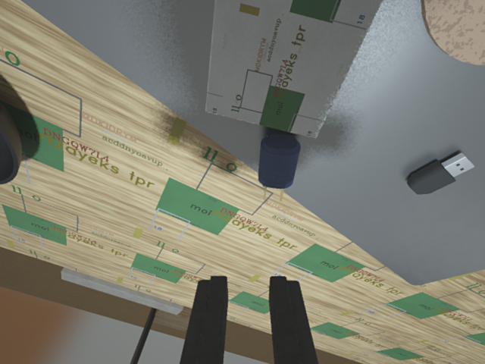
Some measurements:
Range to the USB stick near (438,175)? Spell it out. one hundred fifty-one millimetres
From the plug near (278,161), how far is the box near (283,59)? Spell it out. fifty-nine millimetres
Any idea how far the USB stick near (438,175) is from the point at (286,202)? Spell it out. one hundred five millimetres
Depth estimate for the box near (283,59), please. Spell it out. one hundred four millimetres
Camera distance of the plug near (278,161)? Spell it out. one hundred forty-six millimetres
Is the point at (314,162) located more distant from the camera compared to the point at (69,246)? no
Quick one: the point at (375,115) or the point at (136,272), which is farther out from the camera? the point at (136,272)
